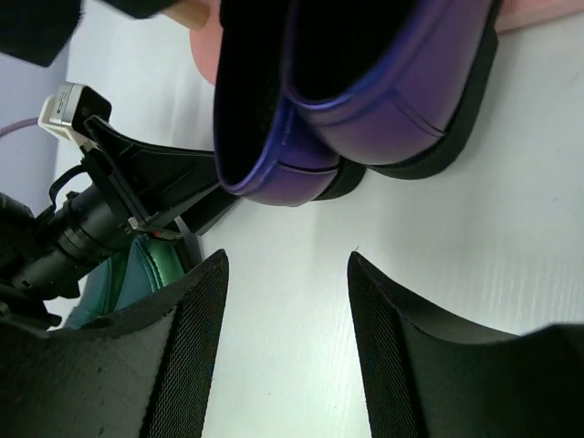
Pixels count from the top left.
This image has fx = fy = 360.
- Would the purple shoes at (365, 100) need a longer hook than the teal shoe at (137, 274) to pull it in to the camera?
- No
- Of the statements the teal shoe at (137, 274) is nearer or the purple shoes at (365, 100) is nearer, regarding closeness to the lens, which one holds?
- The purple shoes is nearer
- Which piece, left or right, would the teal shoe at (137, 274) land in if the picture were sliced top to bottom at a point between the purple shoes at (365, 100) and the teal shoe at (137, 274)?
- Left
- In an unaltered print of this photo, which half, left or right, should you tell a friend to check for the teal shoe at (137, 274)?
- Left
